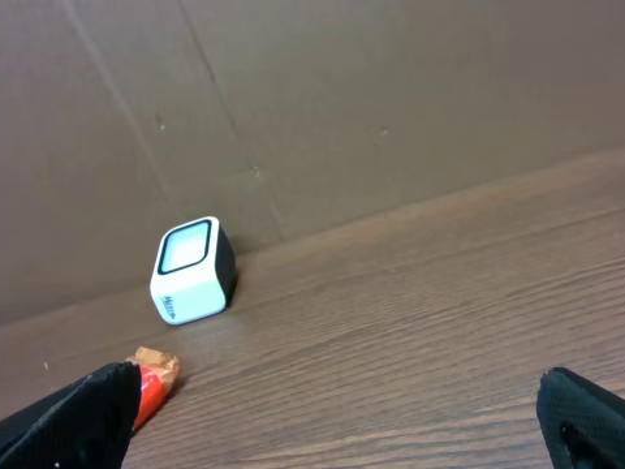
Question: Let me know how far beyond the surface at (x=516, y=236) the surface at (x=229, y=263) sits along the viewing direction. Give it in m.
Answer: 0.136

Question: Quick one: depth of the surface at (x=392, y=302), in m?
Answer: 0.431

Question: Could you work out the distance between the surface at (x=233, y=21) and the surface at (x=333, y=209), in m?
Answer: 0.287

